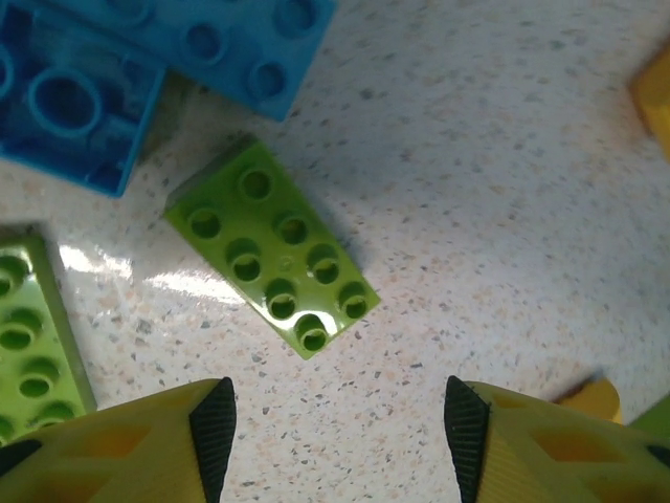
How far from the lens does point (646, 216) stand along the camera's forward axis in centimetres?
18.2

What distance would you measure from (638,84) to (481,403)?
5.65 inches

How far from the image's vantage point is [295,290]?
119 mm

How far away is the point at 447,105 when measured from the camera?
5.28 inches

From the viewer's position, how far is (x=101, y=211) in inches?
4.50

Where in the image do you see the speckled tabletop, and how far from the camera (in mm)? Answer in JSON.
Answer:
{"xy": [492, 231], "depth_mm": 159}

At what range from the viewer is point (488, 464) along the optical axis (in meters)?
0.073

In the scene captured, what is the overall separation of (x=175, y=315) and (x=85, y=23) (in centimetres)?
8.4

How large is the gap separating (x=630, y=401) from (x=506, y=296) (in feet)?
0.442

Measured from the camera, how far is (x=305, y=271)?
11.9 centimetres

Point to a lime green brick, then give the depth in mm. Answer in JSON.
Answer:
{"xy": [272, 262], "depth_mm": 115}

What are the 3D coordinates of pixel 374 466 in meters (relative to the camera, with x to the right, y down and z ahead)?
(0.018, 0.100, 0.188)

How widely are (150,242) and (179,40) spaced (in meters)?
0.059

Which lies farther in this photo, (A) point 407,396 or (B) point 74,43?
(A) point 407,396

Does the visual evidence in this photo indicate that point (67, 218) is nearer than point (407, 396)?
Yes

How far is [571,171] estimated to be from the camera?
6.28 inches

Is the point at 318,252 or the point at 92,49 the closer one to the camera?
the point at 92,49

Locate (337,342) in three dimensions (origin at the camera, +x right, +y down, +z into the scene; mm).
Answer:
(1, 35, 156)

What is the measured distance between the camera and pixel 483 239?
159 mm
